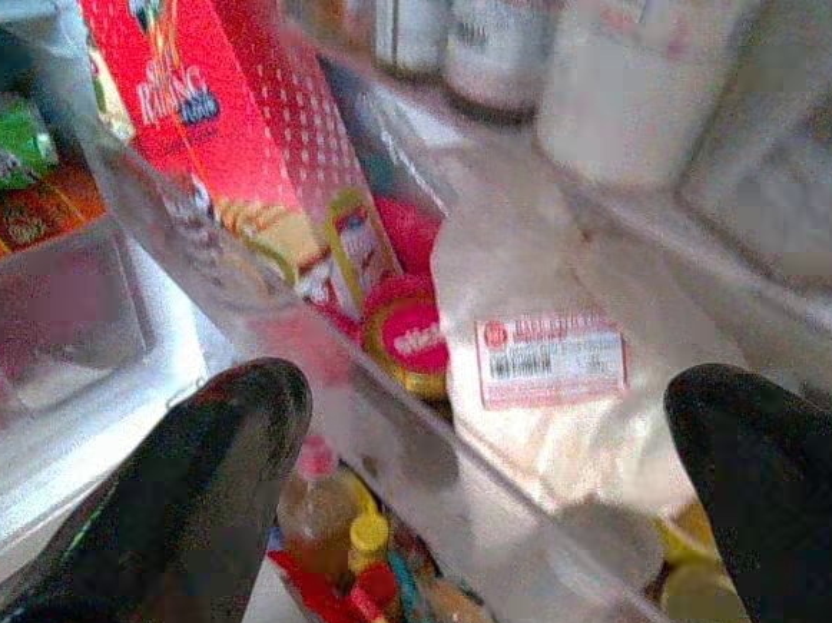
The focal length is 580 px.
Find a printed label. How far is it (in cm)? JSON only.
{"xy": [540, 358], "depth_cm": 24.7}
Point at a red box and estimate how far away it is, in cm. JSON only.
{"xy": [278, 165], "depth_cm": 32.9}
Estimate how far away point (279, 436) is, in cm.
8.7
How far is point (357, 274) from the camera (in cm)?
36.9
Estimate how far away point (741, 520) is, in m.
0.08
